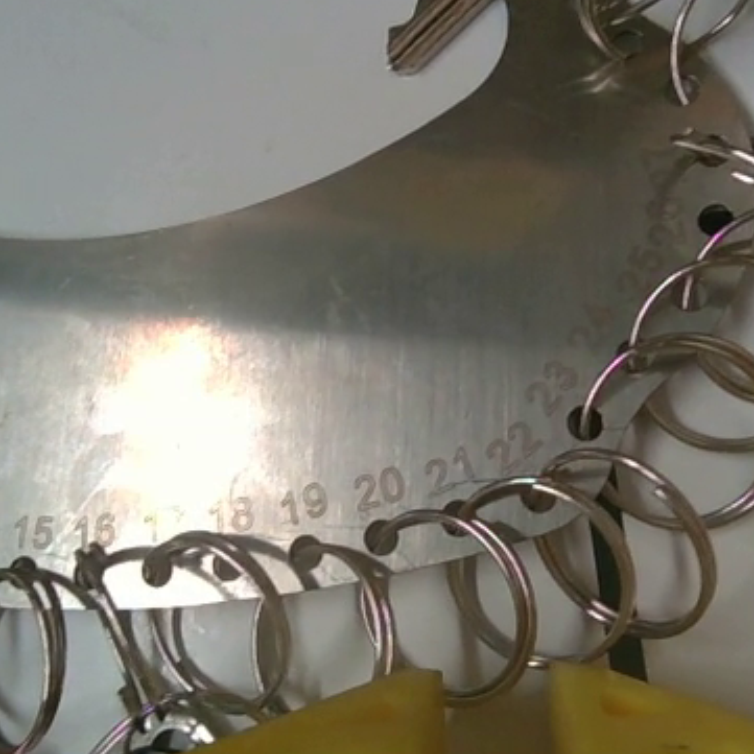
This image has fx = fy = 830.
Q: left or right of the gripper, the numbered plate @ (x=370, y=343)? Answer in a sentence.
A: Measured against the claw, the numbered plate @ (x=370, y=343) lies left.
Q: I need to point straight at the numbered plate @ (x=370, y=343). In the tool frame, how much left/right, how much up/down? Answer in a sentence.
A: The in-plane displacement from the gripper axis to the numbered plate @ (x=370, y=343) amounts to 1.6 cm to the left and 3.2 cm up.
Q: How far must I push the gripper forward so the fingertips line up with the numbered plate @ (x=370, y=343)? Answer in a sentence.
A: Projected onto the approach axis, the distance from the fingertips to the numbered plate @ (x=370, y=343) comes to 3.1 cm.
